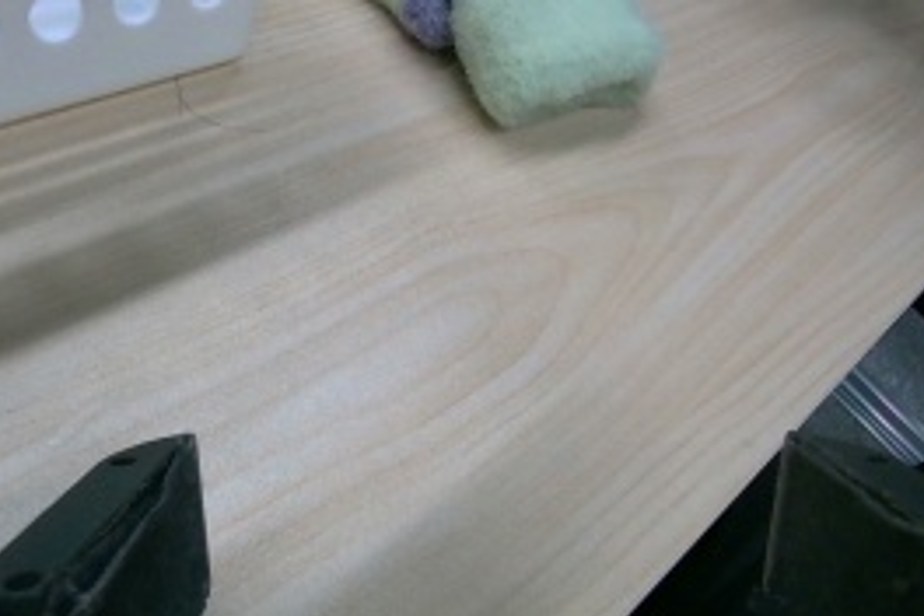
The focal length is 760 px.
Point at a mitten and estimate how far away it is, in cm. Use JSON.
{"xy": [554, 54], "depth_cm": 17.3}
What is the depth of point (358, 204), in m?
0.158
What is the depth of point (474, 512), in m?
0.133
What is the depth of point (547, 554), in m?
0.134
